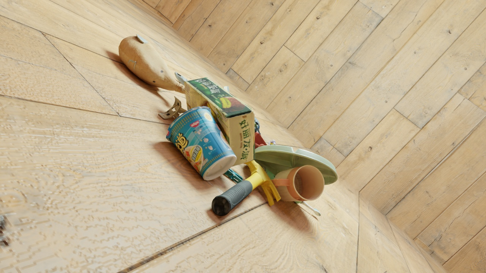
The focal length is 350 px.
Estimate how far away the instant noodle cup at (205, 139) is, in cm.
63.5
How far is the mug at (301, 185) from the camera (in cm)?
83.3
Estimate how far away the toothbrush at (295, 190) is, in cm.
94.9
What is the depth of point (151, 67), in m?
0.853
